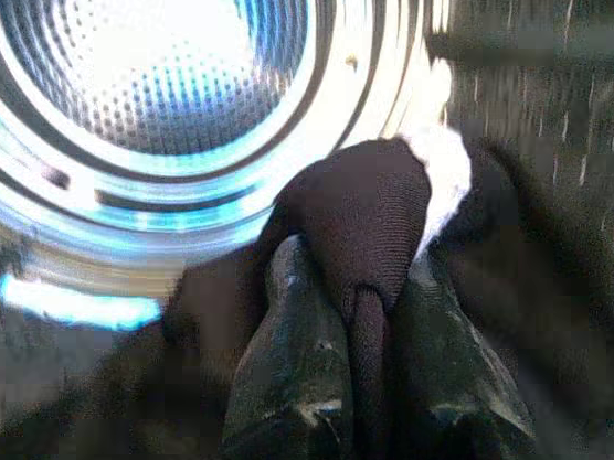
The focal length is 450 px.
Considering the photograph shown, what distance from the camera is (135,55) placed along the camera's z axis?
0.485 meters

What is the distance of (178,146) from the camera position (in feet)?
1.701

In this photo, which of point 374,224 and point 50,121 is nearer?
point 374,224

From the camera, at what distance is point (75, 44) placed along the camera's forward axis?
46.1 centimetres

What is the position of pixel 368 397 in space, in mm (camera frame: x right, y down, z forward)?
(9, 23, 63)

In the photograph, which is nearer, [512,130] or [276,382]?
[276,382]

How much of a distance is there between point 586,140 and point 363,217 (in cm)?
33.2

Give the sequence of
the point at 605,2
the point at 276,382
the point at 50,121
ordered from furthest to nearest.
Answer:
the point at 50,121 > the point at 605,2 > the point at 276,382

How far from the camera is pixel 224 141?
20.98 inches

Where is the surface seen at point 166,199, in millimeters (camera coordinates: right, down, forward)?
(-164, -36, 523)

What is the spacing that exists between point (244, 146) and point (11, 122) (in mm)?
242

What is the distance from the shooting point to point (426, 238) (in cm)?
7.5

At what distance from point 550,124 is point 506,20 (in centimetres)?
12.5

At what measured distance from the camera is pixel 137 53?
1.591 ft

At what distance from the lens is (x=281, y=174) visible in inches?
21.24

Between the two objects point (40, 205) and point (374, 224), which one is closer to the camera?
point (374, 224)

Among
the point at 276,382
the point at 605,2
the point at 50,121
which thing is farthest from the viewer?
the point at 50,121

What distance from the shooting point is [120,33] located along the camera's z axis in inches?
18.66

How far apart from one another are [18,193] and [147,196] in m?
0.127

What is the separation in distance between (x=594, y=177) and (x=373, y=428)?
334mm

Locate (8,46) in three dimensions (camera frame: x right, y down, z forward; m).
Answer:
(-0.294, -0.180, 0.438)

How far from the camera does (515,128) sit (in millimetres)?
406
